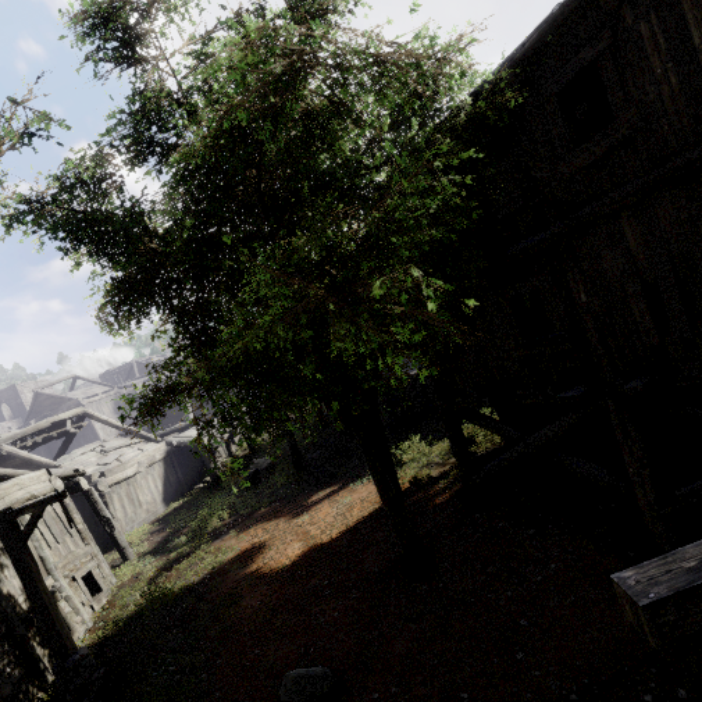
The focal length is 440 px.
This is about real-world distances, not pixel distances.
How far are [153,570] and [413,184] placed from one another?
52.5 feet

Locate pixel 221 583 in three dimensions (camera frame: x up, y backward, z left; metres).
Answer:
(-6.98, -12.90, 3.88)

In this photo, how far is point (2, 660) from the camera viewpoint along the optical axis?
987cm

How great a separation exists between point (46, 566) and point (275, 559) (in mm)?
6736

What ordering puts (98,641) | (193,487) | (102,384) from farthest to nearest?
(102,384), (193,487), (98,641)

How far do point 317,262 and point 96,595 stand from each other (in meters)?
15.5

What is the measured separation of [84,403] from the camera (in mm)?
45396

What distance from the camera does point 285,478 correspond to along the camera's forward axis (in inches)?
793

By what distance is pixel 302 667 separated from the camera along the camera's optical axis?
27.2 ft

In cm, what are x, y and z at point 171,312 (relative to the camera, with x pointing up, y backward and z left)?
(82, -969, 387)

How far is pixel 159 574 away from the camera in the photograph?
1455 cm

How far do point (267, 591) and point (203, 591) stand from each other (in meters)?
2.58

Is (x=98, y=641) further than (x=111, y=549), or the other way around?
(x=111, y=549)

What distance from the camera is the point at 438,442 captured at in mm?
17006

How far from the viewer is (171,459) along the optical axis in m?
24.5

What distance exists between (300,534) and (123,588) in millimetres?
6689

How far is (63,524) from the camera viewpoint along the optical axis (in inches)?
567

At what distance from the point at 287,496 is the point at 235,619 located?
24.0 feet

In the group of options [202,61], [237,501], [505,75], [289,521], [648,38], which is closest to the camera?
[648,38]

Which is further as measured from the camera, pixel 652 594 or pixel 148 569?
pixel 148 569

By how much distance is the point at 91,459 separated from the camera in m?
21.4

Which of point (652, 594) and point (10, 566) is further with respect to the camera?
point (10, 566)

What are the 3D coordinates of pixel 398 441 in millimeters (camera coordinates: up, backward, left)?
(-3949, -19034, -2048)
